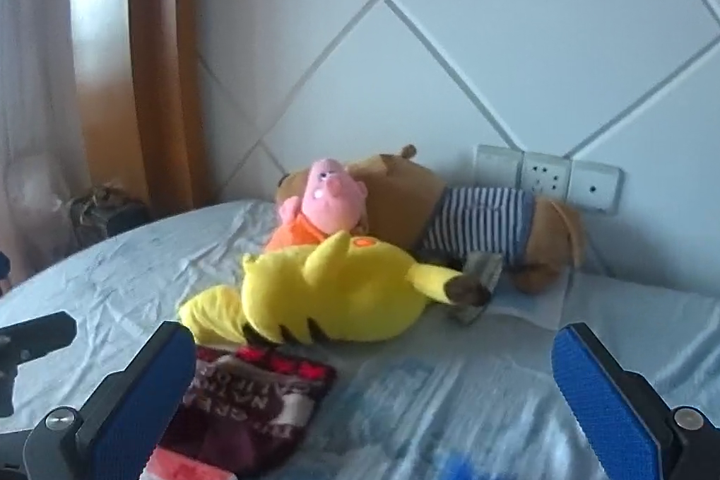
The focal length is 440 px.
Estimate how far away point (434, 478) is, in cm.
34.4
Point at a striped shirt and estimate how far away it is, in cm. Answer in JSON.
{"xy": [491, 220], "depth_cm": 61.4}
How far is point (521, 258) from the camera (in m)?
0.602
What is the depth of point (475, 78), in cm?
69.0
